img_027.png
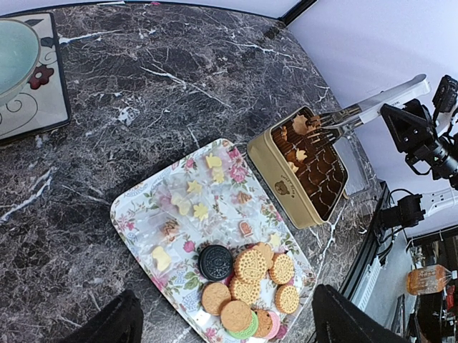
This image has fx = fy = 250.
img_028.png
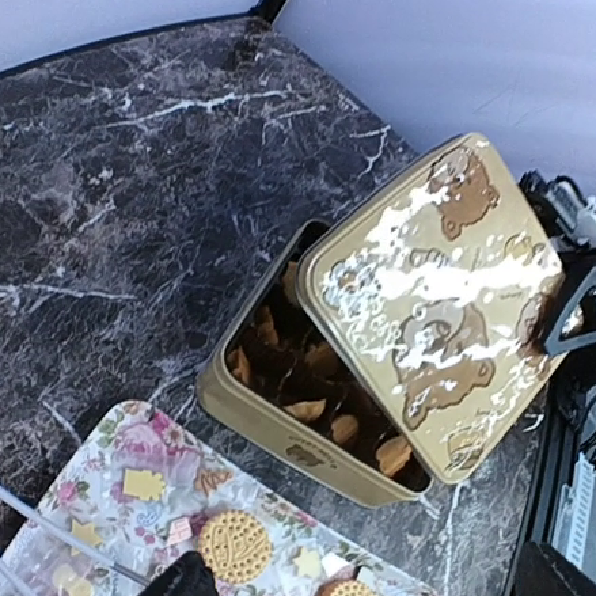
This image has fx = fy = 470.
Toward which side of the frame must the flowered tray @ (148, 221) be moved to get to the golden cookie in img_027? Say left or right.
Right

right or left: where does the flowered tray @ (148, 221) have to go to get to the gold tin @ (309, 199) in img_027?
Right

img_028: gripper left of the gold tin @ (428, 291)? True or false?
True

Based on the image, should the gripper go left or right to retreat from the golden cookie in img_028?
Right

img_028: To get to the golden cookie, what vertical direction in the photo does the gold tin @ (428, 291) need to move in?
Down

